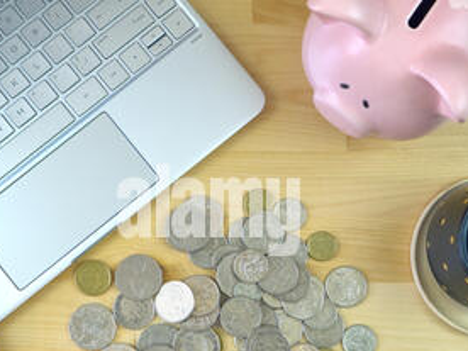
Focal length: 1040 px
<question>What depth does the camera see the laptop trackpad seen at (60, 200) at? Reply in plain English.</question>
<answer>The camera sees the laptop trackpad seen at (60, 200) at a depth of 693 mm.</answer>
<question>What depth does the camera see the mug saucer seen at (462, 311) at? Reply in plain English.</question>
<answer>The camera sees the mug saucer seen at (462, 311) at a depth of 686 mm.</answer>
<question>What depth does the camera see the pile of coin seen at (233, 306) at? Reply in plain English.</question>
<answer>The camera sees the pile of coin seen at (233, 306) at a depth of 703 mm.</answer>
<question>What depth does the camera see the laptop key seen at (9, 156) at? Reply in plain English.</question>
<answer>The camera sees the laptop key seen at (9, 156) at a depth of 691 mm.</answer>
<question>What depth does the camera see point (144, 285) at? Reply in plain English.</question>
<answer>The camera sees point (144, 285) at a depth of 705 mm.</answer>
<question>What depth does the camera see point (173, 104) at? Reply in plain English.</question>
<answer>The camera sees point (173, 104) at a depth of 697 mm.</answer>
